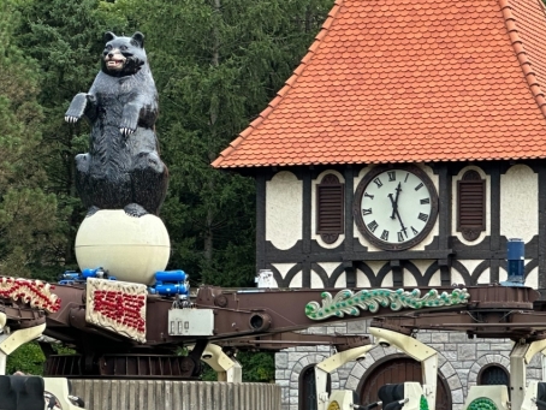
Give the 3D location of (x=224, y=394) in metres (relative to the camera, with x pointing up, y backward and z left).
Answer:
(-2.47, -28.13, 0.63)

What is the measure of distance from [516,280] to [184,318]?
14.4 feet

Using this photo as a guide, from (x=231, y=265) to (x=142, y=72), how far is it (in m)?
18.6

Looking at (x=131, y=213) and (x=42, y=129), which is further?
(x=42, y=129)

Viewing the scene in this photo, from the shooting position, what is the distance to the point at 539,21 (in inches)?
1688

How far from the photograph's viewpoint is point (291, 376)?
1587 inches

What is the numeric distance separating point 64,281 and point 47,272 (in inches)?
747

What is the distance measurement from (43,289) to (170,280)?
2.95 m

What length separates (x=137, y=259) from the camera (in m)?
29.0

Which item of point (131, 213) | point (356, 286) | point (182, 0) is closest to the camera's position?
point (131, 213)

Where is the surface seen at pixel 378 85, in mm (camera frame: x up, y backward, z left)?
(2212, -40253, -1953)

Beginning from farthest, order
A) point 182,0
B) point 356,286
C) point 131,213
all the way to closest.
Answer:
point 182,0 → point 356,286 → point 131,213

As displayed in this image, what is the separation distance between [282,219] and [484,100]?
4.29 m

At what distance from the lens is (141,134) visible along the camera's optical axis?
29729mm

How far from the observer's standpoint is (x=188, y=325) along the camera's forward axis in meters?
28.4

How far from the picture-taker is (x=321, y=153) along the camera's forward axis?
129 feet

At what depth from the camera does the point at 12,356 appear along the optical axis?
41.7 metres

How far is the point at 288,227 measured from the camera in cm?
3982

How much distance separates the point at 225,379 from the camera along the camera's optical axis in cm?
3188

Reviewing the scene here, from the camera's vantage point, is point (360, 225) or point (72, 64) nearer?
point (360, 225)

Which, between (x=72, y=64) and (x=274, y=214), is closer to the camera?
(x=274, y=214)

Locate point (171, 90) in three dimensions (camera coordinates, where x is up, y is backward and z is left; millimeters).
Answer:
(2508, -47429, 2230)

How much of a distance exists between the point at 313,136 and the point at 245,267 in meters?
8.87
